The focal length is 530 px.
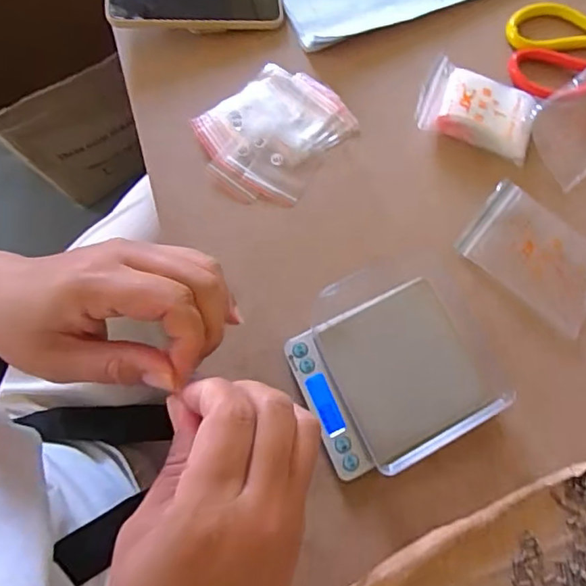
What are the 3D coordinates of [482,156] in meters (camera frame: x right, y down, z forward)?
(0.168, -0.121, 0.429)

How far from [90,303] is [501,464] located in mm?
302

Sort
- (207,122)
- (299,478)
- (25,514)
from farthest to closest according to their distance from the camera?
1. (207,122)
2. (25,514)
3. (299,478)

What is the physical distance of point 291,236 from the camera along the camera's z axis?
44.4cm

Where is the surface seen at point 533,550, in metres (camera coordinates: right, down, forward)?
(0.170, 0.174, 0.378)

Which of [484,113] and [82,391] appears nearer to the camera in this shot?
[484,113]

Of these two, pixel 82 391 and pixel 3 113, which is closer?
pixel 82 391

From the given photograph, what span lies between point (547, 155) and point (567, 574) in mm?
321

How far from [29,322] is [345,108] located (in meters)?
0.31

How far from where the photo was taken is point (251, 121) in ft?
1.51

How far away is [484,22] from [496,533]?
0.44 meters

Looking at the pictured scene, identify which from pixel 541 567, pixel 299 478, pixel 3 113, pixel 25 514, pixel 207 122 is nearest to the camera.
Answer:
pixel 299 478

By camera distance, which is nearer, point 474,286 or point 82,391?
point 474,286

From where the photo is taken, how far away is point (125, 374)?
0.27 m

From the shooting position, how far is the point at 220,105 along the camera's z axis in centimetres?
46.5

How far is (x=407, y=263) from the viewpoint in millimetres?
429

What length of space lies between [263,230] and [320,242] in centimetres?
4.8

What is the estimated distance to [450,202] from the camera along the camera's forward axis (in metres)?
0.43

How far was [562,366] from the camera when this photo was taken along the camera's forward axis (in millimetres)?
398

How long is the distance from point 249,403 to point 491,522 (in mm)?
239

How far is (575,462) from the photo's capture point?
384mm

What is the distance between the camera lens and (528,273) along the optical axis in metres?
0.41

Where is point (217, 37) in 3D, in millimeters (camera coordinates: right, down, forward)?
(-71, -250, 488)
